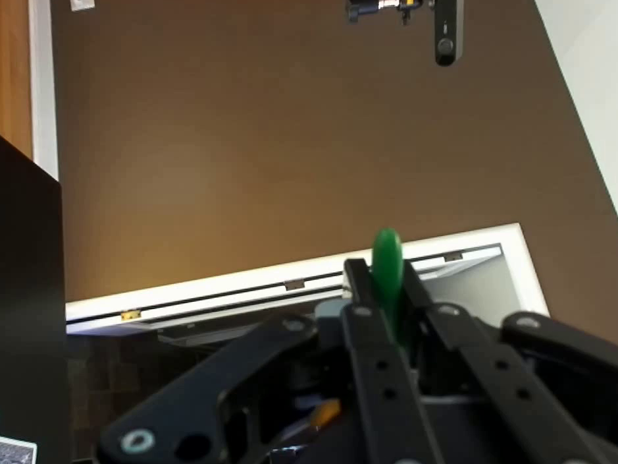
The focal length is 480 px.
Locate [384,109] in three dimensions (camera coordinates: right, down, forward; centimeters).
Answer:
(37.1, -60.5, 239.7)

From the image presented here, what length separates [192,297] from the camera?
90.61 inches

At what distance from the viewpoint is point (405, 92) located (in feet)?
7.900

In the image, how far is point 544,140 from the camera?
7.556 ft

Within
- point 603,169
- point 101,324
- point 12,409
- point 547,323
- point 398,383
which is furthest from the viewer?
point 101,324

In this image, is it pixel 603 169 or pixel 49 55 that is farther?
pixel 49 55

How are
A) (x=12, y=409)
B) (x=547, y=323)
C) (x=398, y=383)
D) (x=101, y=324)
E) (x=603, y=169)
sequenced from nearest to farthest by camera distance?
1. (x=398, y=383)
2. (x=547, y=323)
3. (x=12, y=409)
4. (x=603, y=169)
5. (x=101, y=324)

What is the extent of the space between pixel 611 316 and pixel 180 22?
8.254 ft

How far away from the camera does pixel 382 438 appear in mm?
75

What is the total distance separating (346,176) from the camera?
234.0 centimetres

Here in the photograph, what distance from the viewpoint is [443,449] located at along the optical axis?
0.272 ft

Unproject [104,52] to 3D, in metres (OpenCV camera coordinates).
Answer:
(-1.088, -0.955, 2.540)

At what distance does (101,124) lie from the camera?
96.41 inches

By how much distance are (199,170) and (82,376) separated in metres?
1.298

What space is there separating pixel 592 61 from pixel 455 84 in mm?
575

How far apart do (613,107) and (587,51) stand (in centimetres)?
28.4

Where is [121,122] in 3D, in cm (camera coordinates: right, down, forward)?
(-96.4, -56.2, 244.8)

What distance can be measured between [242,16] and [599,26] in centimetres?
167.0

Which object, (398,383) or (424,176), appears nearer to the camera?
(398,383)

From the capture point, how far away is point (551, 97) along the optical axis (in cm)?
234.6

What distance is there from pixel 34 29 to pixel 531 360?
2.984m

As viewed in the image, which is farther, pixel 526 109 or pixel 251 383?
pixel 526 109

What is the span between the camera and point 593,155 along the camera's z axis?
7.388 ft
